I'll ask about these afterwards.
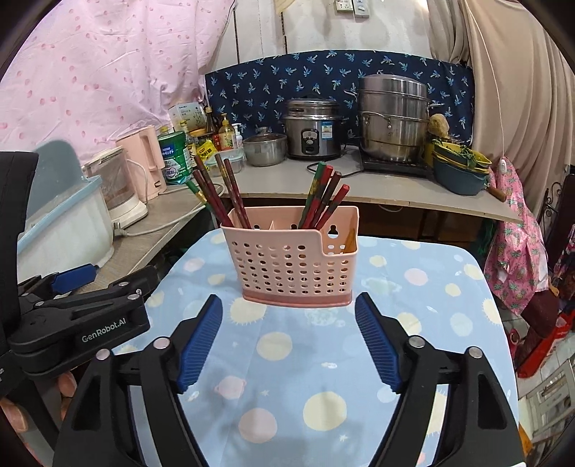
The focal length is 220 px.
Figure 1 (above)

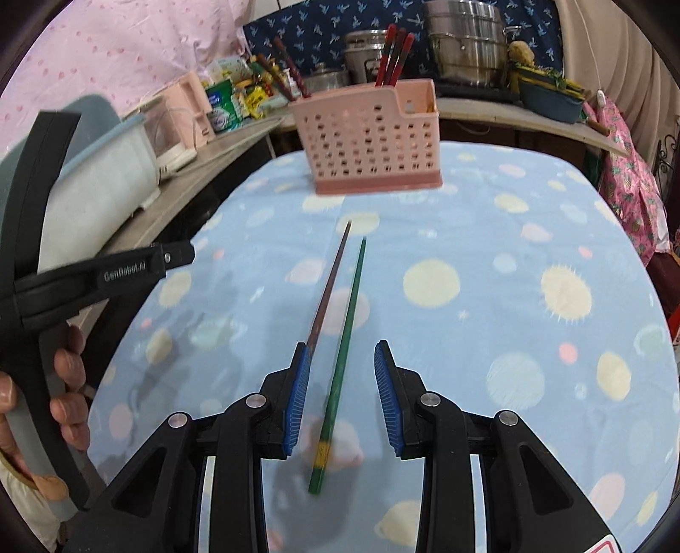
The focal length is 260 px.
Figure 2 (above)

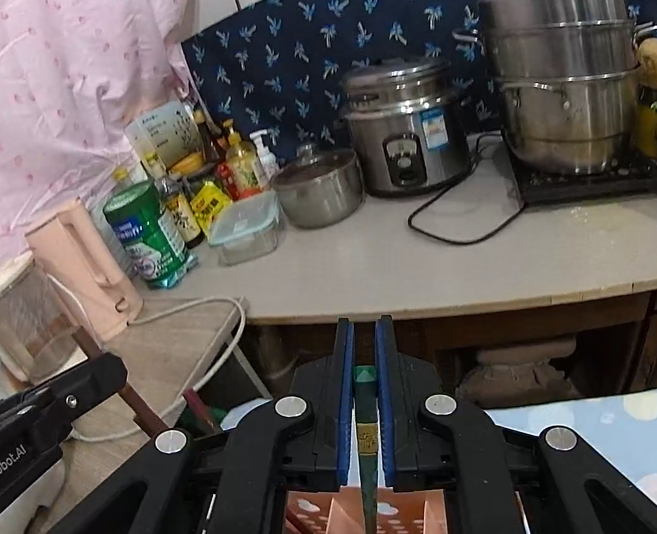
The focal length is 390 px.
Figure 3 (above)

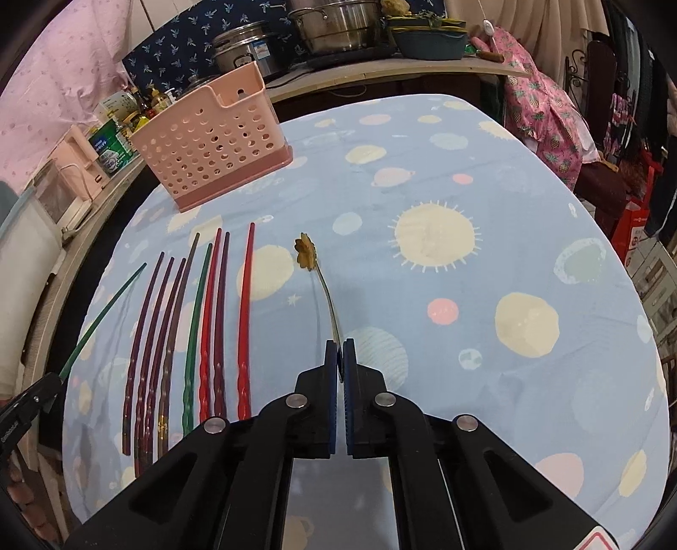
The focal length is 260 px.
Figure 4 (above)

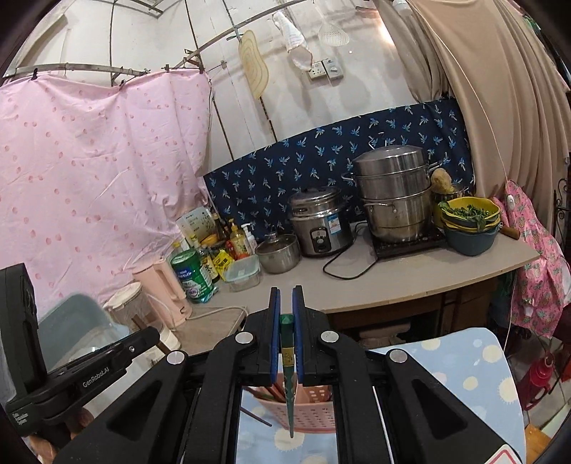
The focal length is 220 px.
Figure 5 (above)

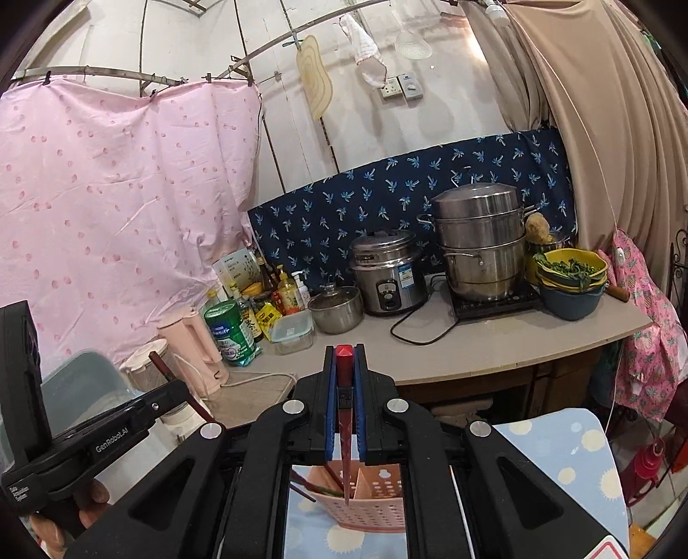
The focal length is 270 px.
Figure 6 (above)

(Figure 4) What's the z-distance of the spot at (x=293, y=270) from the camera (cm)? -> 20.0
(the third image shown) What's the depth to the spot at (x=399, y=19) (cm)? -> 76.9
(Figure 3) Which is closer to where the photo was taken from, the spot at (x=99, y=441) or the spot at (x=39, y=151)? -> spot at (x=99, y=441)
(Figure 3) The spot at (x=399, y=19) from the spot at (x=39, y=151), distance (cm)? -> 85.5
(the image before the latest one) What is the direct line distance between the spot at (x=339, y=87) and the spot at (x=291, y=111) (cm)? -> 29.9
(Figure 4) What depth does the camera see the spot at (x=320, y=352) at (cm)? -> 15.9
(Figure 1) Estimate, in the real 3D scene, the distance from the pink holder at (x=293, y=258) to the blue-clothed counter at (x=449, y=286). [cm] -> 30.3
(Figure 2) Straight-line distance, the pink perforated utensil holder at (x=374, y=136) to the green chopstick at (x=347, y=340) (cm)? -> 24.4
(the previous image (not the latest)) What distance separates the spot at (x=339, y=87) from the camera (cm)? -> 93.3
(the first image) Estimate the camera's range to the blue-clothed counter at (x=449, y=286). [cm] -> 33.1
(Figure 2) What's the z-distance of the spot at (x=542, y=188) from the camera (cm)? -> 28.7
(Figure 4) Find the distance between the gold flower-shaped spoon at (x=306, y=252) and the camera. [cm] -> 19.8
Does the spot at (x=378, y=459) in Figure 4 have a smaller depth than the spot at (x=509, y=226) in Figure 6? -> yes
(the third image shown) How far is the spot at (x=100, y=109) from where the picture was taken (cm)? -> 78.0
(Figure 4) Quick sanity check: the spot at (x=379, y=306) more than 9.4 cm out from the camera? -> yes
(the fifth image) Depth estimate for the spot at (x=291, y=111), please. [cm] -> 104.5
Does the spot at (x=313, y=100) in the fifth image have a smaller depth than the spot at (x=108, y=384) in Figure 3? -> no
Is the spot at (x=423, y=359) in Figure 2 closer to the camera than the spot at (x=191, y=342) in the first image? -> no
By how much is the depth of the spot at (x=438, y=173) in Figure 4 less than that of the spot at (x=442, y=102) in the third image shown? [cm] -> 43.0
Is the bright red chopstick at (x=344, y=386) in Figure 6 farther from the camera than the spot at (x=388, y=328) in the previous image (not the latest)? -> no
